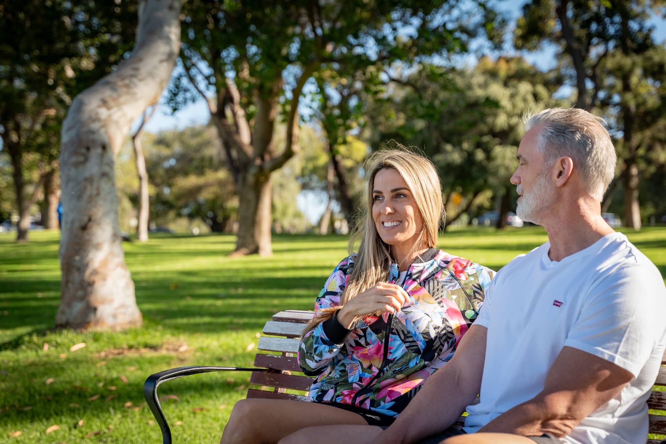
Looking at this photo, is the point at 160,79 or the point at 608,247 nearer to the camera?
the point at 608,247

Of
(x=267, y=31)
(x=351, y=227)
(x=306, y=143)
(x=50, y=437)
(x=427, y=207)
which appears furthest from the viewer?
(x=306, y=143)

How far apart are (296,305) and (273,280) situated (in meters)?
3.34

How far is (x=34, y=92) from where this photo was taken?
22.7 metres

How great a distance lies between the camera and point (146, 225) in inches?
1208

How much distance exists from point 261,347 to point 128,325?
14.5ft

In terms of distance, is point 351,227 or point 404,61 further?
point 404,61

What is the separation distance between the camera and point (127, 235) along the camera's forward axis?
96.9ft

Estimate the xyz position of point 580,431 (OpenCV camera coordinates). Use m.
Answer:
(0.84, 0.71, 1.88)

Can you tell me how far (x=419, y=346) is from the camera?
8.50ft

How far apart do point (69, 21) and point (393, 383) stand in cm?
1568

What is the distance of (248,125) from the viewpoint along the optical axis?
769 inches

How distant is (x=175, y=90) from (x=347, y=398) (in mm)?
16036

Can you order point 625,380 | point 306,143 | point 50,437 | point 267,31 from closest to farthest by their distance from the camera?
1. point 625,380
2. point 50,437
3. point 267,31
4. point 306,143

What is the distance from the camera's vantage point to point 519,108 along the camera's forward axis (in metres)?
31.0

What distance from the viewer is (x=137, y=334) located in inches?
276

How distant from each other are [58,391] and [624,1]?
79.4 ft

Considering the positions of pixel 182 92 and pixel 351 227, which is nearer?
pixel 351 227

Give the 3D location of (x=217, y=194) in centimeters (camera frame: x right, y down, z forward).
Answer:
(-1002, -236, 4800)

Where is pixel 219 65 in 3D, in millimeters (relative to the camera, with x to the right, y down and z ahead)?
(-3149, -4369, 15445)

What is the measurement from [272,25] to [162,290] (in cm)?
753

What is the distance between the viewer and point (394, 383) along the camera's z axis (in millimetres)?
2584

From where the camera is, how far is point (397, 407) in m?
2.53
